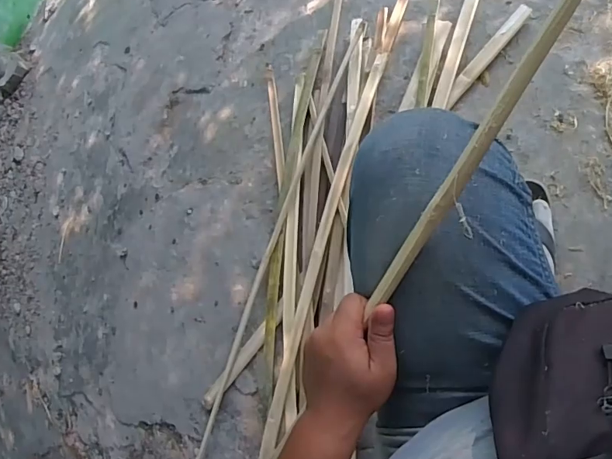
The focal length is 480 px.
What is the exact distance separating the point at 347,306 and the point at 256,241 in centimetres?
50.2

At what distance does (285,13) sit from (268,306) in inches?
25.28

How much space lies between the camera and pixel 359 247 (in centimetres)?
43.0

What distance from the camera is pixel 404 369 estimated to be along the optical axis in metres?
0.401

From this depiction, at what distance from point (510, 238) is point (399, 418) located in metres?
0.201

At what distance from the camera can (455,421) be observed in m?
0.350

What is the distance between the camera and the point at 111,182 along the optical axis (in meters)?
1.110

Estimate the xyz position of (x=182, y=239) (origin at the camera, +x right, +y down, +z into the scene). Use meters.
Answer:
(-0.263, 0.022, 0.980)

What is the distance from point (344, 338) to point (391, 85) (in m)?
0.583

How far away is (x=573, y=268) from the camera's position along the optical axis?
0.667 meters

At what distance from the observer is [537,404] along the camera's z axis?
260 mm

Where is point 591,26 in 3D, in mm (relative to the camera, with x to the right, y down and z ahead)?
(504, -385, 708)

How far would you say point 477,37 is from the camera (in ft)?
2.579

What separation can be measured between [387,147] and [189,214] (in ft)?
2.187

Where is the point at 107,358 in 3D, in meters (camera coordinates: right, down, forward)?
(-0.497, 0.296, 1.048)

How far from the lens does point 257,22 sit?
1.046 metres

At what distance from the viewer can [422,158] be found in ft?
1.254
